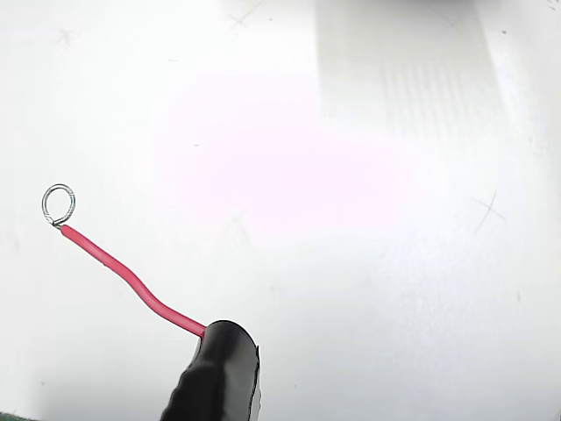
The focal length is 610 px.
> How far does the spot at pixel (198, 306) sit from the plain white table at (394, 264), in inches?
roughly 3.2 inches
> How far back from the lens is the spot at pixel (379, 370), in inches?
roughly 9.0 inches
> Can you measure the spot at pixel (441, 273) to the spot at pixel (448, 325), in inches?
roughly 0.9 inches
> If I drew a straight line from the spot at pixel (379, 370) to the spot at pixel (169, 274), how long would it be, in inches?
roughly 3.7 inches
> Give the depth of the plain white table at (394, 264) relative to the camera. (Unit: inches)
roughly 9.7 inches
> I'm checking: the spot at pixel (206, 106) further than 20 inches from the camera? Yes or no?
no
